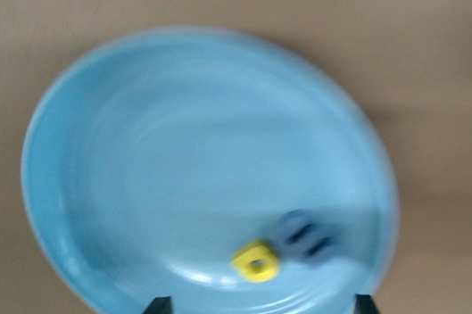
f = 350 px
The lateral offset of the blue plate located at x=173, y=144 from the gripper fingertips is 5 centimetres to the left.
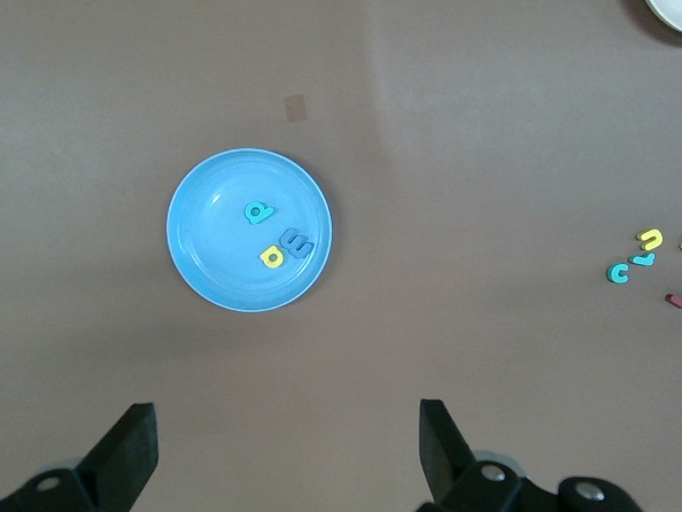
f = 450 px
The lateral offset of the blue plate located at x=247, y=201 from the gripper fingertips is 8 centimetres to the left.
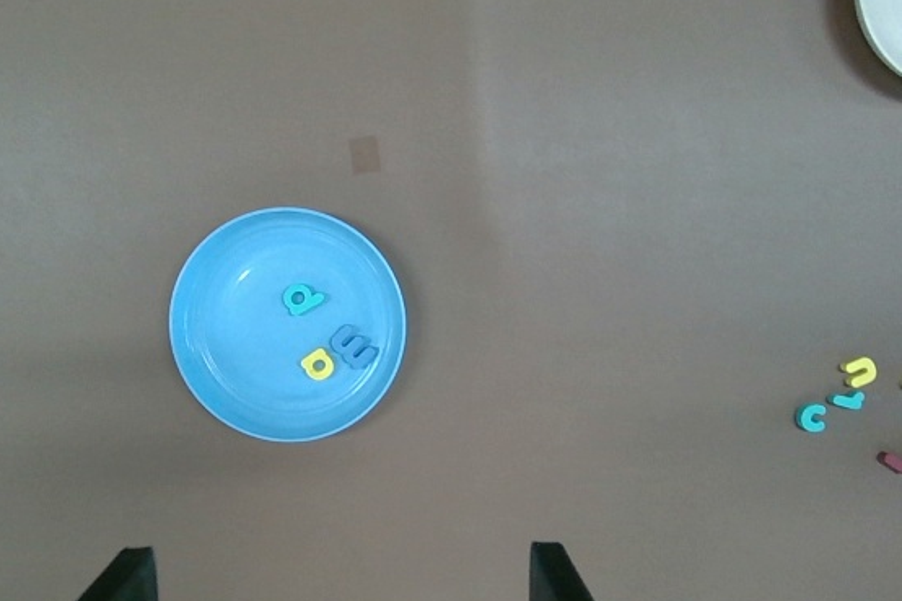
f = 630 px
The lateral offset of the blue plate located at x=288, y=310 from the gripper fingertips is 7 centimetres to the left.
